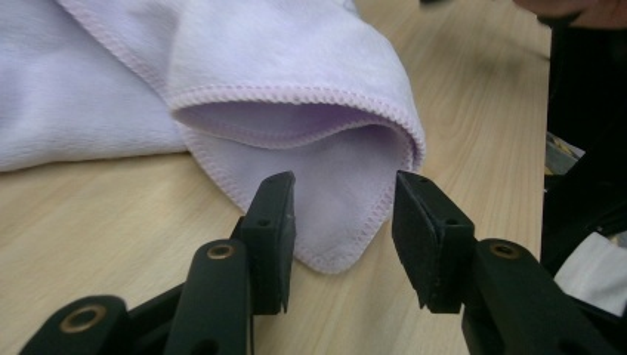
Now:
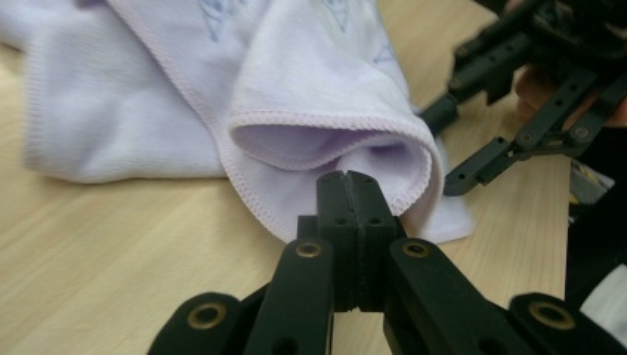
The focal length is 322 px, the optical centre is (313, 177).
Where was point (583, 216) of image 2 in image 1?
[555, 187]
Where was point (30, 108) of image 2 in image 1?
out of view
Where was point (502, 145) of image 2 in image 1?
moved
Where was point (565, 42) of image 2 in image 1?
out of view
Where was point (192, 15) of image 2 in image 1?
out of view
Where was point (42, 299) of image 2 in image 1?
out of view
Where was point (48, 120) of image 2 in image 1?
out of view
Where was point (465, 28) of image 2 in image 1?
out of view
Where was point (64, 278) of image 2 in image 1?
out of view
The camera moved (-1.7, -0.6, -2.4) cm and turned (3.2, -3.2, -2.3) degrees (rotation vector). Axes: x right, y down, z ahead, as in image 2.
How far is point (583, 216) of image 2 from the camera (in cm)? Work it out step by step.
Same point in image 1: (555, 187)
Lens distortion: small
Without the rotation = (555, 187) rotated by (-3.2, 3.2, 2.3) degrees = (585, 217)
Disparity in x = 585 - 583 = 2 px, too small to triangulate
Depth by eye: about 42.6 cm
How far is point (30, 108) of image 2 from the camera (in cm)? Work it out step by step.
Same point in image 1: out of view, so can't triangulate
Depth by eye: about 11.1 cm
